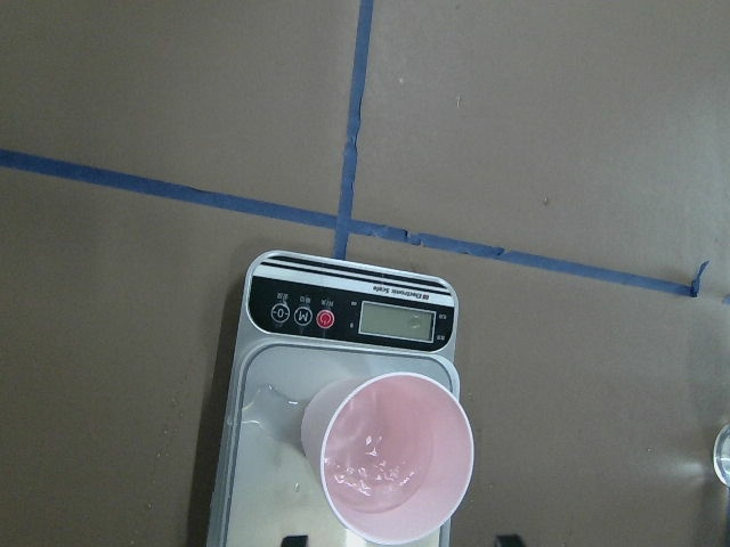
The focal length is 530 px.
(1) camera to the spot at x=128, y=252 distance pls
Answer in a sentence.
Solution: It's roughly 32.4 cm from the lens.
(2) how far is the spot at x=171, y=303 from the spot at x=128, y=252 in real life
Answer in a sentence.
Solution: That's roughly 4.0 cm.
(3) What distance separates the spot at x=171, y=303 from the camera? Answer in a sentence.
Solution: It's 32.9 cm away.
